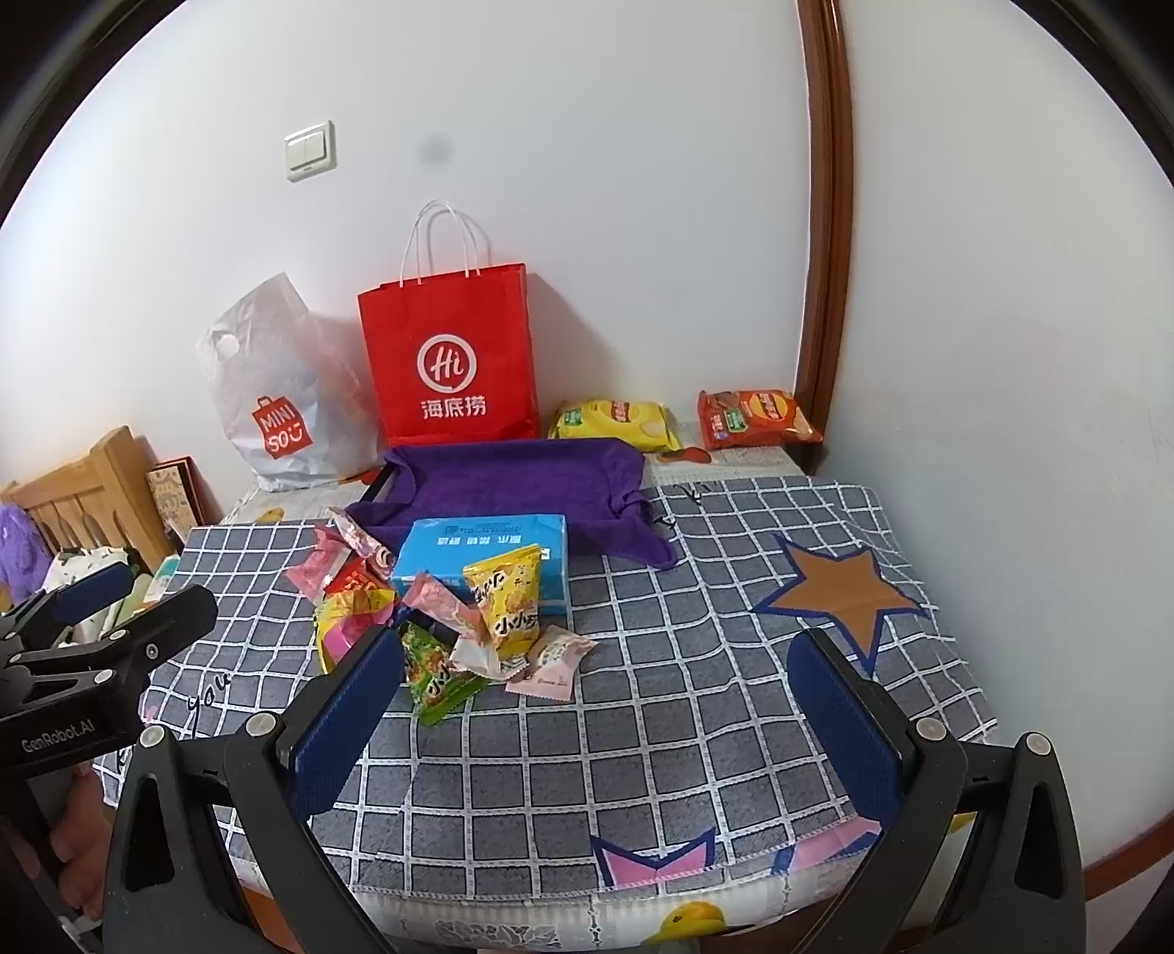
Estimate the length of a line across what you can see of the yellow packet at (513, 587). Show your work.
Physical size ≈ 7.7 cm
Edges: (502, 554), (532, 644)
Size in pixels = √((532 - 502)² + (644 - 554)²) = 95 px
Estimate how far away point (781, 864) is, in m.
0.20
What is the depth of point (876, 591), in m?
0.39
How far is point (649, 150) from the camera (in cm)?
50.7
